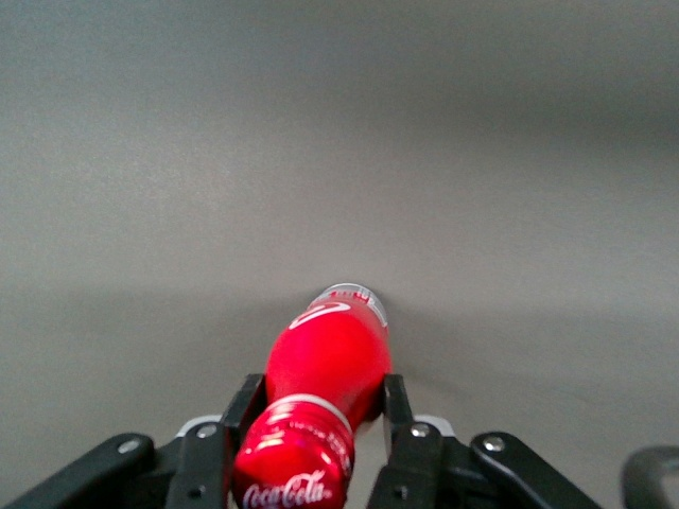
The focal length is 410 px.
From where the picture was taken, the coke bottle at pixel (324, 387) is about 128mm away.
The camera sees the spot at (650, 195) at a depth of 264mm.
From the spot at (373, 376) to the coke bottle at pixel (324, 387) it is 26mm.
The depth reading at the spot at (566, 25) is 263mm.
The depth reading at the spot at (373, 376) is 147mm.
